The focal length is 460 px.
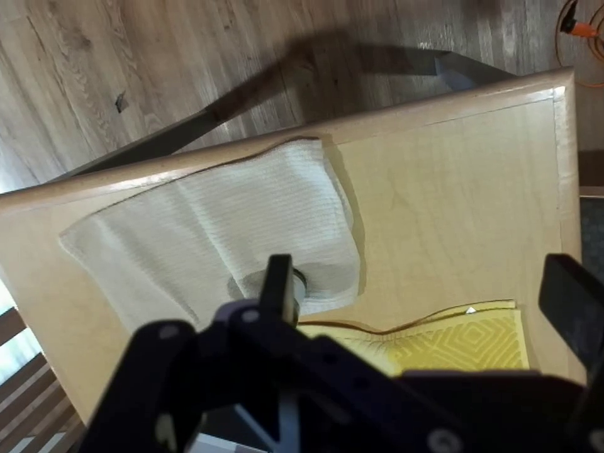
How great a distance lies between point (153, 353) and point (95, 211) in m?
0.542

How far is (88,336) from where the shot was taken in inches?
26.88

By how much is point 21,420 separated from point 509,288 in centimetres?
243.8

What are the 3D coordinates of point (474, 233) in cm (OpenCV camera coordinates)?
(20.0, 0.8, 52.4)

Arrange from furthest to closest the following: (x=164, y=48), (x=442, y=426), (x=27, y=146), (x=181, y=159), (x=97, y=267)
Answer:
(x=27, y=146), (x=164, y=48), (x=97, y=267), (x=181, y=159), (x=442, y=426)

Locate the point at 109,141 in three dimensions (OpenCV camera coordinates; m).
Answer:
(-0.606, -0.269, 1.504)

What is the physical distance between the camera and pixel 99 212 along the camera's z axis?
58.8cm

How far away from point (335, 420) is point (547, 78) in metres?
0.477

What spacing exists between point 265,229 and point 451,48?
2.928 ft

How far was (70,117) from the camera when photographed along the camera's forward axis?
4.914 feet

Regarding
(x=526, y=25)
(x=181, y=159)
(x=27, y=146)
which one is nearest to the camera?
(x=181, y=159)

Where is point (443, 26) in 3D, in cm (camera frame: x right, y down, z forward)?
(36.3, -51.5, 116.6)

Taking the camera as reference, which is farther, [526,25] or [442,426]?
[526,25]

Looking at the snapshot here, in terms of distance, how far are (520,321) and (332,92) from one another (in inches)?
35.65

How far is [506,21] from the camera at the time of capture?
3.705 ft

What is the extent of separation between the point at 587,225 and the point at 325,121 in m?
0.566

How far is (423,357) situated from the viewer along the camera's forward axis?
576mm

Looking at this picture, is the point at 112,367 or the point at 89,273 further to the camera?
the point at 112,367

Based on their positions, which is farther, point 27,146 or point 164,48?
point 27,146

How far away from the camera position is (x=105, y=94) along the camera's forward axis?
4.733 ft

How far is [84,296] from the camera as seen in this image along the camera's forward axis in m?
0.652

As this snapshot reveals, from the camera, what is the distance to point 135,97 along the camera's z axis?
1.426 metres

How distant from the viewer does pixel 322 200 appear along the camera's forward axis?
1.720 ft
